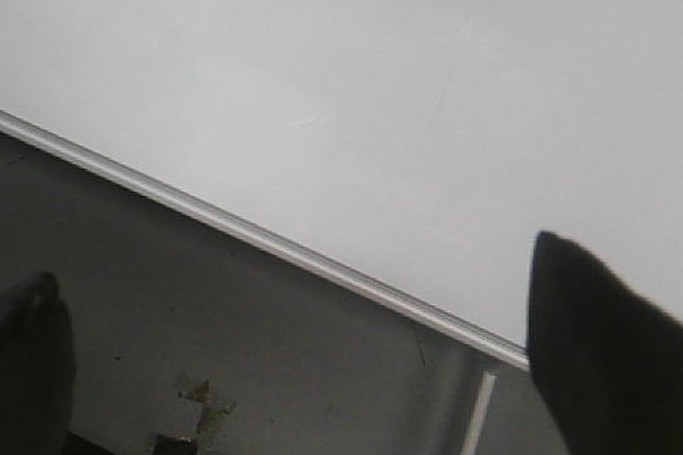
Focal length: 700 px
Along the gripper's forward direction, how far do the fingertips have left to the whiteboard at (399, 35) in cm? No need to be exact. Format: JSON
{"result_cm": 30}
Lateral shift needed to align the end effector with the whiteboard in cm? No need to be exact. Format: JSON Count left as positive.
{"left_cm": -6}
